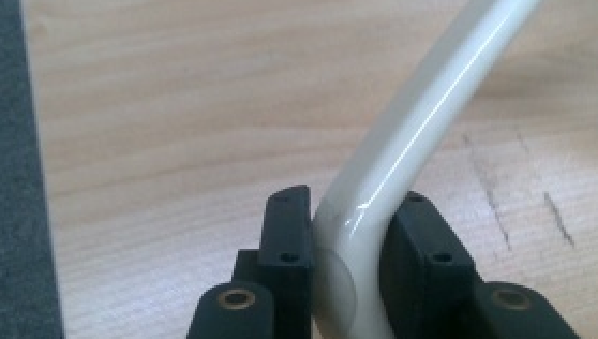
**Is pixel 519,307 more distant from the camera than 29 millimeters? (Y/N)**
Y

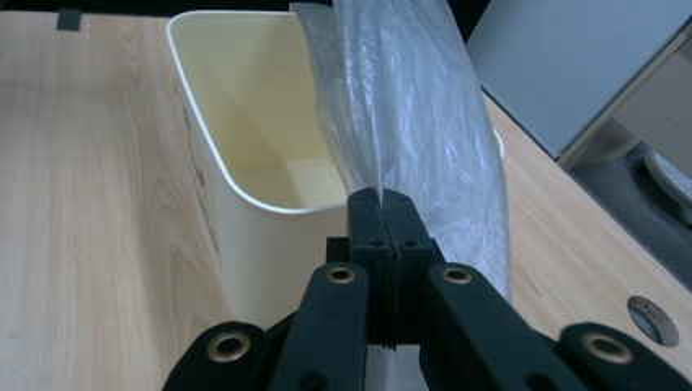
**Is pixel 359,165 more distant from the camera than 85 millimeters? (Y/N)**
Y

